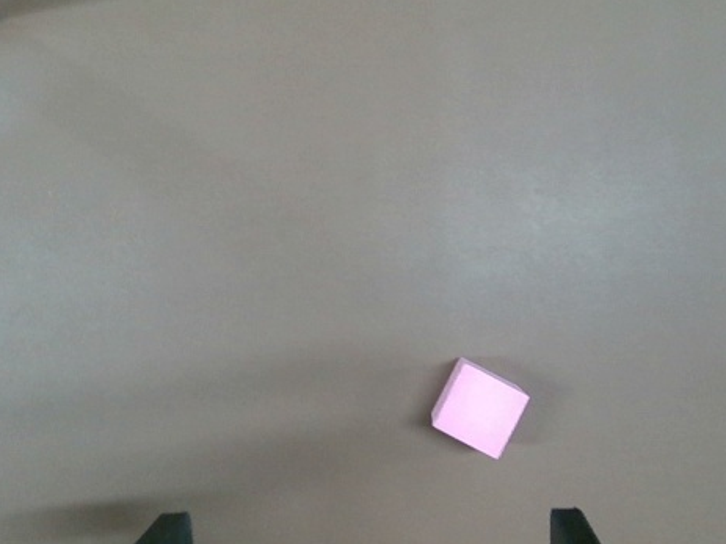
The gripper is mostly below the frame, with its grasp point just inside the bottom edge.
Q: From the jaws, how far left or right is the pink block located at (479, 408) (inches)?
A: right 2.7 in
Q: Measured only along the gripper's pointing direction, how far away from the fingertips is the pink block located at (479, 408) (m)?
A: 0.340 m
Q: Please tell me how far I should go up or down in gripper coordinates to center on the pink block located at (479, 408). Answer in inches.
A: down 2.9 in
